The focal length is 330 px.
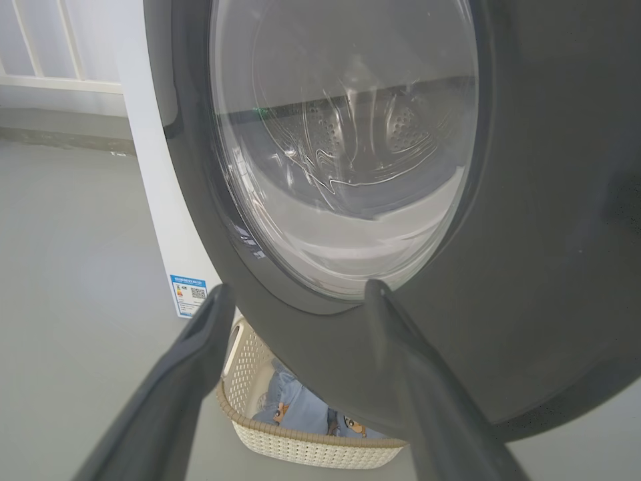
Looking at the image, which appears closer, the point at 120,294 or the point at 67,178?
the point at 120,294

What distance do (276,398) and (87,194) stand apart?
925mm

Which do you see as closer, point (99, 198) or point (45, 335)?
point (45, 335)

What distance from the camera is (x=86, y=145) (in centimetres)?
117.9

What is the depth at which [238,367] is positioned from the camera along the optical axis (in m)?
0.50

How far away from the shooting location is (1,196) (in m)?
0.94

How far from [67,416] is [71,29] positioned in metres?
1.13

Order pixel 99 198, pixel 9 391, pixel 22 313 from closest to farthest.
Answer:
pixel 9 391
pixel 22 313
pixel 99 198

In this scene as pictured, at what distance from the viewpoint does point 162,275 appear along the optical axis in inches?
29.40

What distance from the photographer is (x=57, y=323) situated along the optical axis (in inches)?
24.06

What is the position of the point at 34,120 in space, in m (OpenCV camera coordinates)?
(-1.112, -0.466, 1.194)

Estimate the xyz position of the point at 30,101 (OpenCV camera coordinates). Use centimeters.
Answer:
(-115.0, -55.0, 121.1)

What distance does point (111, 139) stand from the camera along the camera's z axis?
45.82 inches

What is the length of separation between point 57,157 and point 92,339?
96.0 centimetres

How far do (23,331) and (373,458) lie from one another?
653 mm

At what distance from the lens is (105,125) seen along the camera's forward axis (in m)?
1.20

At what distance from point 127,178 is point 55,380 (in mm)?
779

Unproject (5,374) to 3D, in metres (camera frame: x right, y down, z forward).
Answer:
(-0.526, 0.225, 0.516)

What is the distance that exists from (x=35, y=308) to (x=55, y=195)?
510 mm

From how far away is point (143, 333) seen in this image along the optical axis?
62.0 cm

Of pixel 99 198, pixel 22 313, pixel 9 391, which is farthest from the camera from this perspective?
pixel 99 198

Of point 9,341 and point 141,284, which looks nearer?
point 9,341

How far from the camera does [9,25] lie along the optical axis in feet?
3.24
